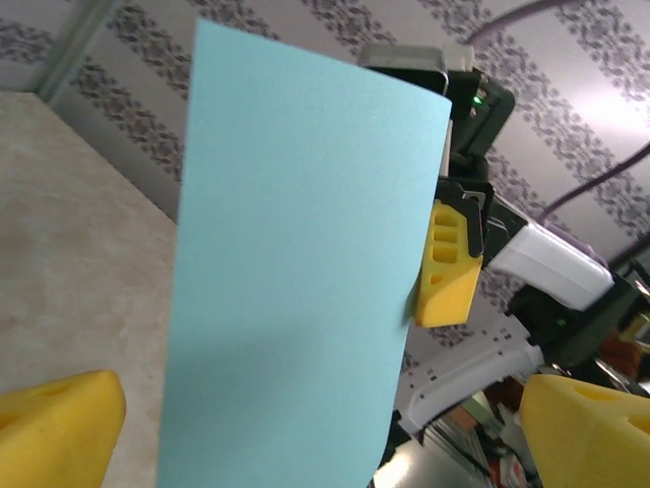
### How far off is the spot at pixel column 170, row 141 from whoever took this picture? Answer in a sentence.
Measured from the camera, the spot at pixel column 170, row 141 is 774 millimetres away.

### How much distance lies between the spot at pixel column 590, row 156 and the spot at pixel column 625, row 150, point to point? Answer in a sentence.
A string stretched from the spot at pixel column 590, row 156 to the spot at pixel column 625, row 150 would measure 57 millimetres.

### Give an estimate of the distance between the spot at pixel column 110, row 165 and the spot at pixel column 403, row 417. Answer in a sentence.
The vector from the spot at pixel column 110, row 165 to the spot at pixel column 403, row 417 has a length of 654 millimetres.

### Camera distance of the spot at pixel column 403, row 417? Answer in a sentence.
The spot at pixel column 403, row 417 is at a depth of 486 millimetres.

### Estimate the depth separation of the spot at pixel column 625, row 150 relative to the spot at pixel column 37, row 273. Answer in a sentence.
Depth-wise, the spot at pixel column 625, row 150 exceeds the spot at pixel column 37, row 273 by 247 millimetres.

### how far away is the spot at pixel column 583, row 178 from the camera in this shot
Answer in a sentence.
The estimated depth of the spot at pixel column 583, row 178 from the camera is 718 millimetres.

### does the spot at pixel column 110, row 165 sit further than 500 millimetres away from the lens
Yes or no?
yes

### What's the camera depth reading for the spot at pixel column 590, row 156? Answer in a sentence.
The spot at pixel column 590, row 156 has a depth from the camera of 706 millimetres.

